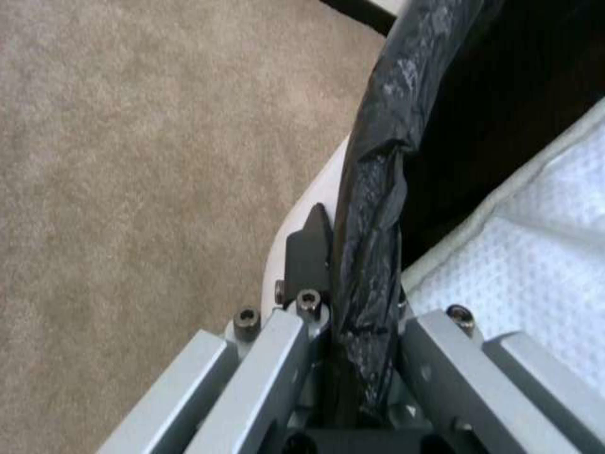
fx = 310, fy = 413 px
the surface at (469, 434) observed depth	6.9cm
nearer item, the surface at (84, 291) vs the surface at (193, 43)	the surface at (84, 291)
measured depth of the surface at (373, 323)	8.6cm
